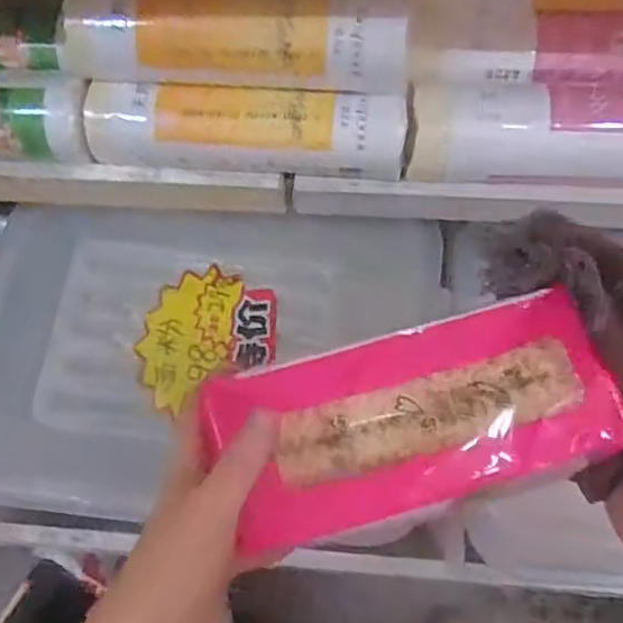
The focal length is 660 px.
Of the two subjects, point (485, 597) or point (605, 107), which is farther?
point (485, 597)

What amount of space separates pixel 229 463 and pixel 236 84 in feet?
0.91

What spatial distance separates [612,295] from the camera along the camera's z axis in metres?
0.35

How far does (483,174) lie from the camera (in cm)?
48.7

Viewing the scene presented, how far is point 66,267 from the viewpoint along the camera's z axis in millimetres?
630

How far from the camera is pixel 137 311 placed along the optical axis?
628mm

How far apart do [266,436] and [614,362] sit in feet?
0.62

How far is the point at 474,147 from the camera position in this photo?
47.8 centimetres

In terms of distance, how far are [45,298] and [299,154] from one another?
29.9 centimetres

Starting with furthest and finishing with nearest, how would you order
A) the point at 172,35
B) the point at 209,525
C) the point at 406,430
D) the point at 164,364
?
the point at 164,364
the point at 172,35
the point at 406,430
the point at 209,525

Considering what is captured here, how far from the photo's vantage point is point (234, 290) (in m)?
0.59

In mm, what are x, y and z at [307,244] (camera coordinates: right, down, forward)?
(-4, -66, 643)

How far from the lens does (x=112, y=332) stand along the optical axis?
617 millimetres

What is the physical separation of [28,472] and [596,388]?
0.47 m

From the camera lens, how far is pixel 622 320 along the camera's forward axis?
354 mm

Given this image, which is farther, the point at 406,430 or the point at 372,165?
the point at 372,165

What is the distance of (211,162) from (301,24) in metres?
0.12

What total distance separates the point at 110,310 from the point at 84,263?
56 mm

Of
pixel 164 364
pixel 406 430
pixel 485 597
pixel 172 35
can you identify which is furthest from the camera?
pixel 164 364

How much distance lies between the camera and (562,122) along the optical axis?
0.46 metres

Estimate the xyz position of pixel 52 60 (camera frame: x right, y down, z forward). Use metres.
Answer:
(-0.205, -0.199, 0.514)

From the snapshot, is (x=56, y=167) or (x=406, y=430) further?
(x=56, y=167)

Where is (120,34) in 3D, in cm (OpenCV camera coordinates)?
(-13.3, -19.3, 45.2)
